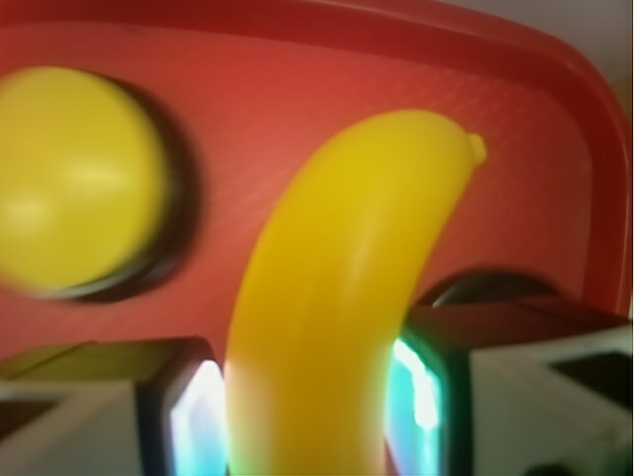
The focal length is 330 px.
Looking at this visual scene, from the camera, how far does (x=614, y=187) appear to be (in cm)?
13.7

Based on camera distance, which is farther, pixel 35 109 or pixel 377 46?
pixel 377 46

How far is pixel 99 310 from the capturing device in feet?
0.44

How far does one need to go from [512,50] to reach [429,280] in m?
0.11

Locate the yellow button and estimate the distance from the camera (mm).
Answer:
(74, 178), 97 mm

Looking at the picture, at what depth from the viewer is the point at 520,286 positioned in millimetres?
126

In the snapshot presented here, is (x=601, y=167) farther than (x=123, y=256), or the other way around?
(x=601, y=167)

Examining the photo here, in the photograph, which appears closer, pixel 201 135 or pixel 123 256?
pixel 123 256

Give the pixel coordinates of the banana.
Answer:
(347, 287)

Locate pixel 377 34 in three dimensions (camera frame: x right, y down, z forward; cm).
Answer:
(3.2, -8.7, 13.2)

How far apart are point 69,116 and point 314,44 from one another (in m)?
0.10

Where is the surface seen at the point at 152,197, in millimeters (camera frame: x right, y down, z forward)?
(-48, -14, 103)

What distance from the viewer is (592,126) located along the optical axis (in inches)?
5.52

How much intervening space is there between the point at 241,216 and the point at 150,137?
4.7 cm

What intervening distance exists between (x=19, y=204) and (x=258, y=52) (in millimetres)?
107

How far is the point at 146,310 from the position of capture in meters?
0.14

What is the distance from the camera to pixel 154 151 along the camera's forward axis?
104mm

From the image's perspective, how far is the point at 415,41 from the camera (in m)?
0.13

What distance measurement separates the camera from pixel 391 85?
14.1 cm
